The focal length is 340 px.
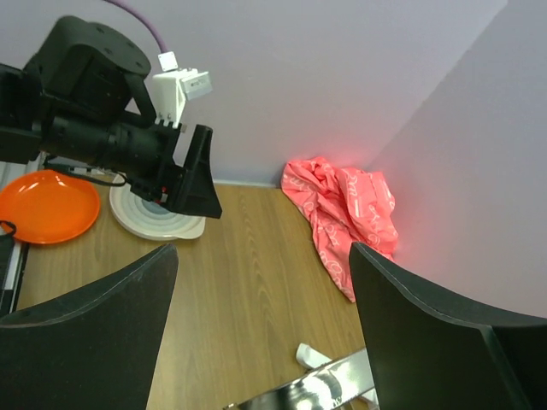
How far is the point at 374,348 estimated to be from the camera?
113mm

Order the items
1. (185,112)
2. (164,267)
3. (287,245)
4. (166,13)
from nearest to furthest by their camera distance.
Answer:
1. (164,267)
2. (166,13)
3. (185,112)
4. (287,245)

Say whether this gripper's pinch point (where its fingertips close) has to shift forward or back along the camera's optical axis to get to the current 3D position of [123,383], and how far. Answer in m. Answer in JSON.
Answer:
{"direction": "back", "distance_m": 0.053}

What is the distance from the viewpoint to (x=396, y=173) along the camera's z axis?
81.4 cm

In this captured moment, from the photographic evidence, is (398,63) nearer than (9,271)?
No

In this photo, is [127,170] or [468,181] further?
[468,181]

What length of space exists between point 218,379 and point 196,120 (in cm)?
46.6

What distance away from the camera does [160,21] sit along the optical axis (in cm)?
48.8

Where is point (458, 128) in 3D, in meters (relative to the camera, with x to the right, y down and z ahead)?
(0.367, -0.157, 0.669)

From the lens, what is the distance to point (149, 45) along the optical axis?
51.3cm

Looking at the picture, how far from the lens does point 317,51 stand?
58.7 cm

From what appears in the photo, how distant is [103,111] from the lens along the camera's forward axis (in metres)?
0.285

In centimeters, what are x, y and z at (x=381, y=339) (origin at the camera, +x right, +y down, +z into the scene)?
(3.3, 4.2, 10.5)

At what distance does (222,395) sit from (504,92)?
2.304 feet

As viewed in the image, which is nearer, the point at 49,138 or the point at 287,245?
the point at 49,138

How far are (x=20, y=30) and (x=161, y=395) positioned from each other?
55.4 centimetres

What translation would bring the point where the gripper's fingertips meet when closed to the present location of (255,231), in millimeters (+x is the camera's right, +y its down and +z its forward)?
(-38, 33, 575)

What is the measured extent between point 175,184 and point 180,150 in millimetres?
356

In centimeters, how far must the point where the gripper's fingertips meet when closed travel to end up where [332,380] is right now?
8.2

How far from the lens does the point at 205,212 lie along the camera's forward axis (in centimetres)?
40.9

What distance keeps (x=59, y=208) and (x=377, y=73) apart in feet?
2.095

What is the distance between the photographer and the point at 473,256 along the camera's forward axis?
0.634 metres

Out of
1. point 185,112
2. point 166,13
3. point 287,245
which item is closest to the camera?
point 166,13

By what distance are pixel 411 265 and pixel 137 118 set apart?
63.6 centimetres

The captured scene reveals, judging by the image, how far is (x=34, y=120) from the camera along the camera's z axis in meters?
0.263

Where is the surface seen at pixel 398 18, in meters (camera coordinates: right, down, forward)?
(0.209, -0.321, 0.565)

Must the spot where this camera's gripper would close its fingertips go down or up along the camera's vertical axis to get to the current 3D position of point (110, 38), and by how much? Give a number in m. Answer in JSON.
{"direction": "up", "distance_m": 0.157}
